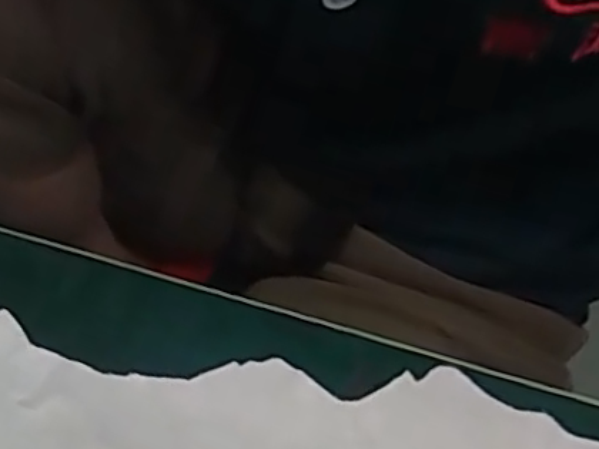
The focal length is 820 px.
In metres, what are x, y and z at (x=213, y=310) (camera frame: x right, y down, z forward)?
(-0.025, 0.025, 0.235)

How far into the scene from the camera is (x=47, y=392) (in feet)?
0.71

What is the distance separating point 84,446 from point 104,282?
49mm

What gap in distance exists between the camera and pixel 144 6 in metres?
0.27

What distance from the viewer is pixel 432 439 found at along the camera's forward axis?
0.22 m

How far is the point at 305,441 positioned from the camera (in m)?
0.22

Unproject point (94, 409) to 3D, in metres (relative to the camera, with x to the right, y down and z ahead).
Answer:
(-0.056, 0.051, 0.215)

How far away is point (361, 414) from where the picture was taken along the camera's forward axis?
0.736 feet

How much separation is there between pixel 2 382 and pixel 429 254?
0.25 meters

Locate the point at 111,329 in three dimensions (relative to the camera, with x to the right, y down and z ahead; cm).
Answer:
(-5.3, 3.0, 22.7)

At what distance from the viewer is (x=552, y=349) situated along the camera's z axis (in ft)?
1.51

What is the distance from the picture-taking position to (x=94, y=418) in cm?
21.3

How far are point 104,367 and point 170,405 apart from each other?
0.071 ft

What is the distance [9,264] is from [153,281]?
0.142ft

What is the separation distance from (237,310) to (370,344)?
0.128ft

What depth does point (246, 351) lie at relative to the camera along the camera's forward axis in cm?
22.9

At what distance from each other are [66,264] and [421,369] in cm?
10.6

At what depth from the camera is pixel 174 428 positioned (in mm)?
215
